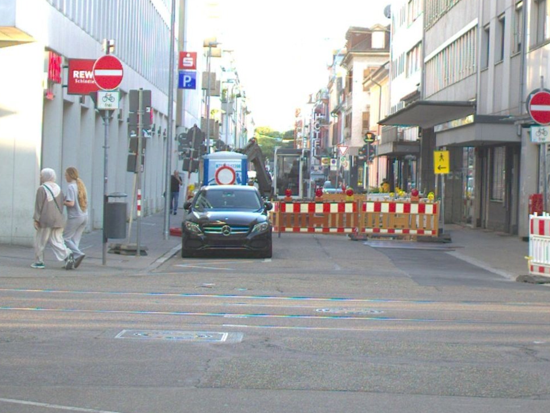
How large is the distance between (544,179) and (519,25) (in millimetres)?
9856

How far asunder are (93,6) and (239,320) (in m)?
22.7

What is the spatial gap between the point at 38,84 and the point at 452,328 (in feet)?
55.8

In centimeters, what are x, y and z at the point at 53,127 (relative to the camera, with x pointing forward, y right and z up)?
(3652, -416, 147)

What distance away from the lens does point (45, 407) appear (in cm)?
1285

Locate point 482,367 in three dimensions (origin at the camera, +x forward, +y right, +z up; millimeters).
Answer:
(16521, 1760, -1356)

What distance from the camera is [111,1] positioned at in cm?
4760

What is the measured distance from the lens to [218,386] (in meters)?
14.2

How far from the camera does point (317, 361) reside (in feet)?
54.2

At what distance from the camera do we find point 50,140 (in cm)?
3648

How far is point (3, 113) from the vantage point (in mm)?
36470

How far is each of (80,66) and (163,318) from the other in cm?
1983

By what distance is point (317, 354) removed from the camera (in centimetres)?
1712

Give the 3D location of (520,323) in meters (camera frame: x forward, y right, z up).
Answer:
(21.81, 2.75, -1.31)

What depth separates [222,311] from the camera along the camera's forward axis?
22549 mm

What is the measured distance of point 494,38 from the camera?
67299 mm
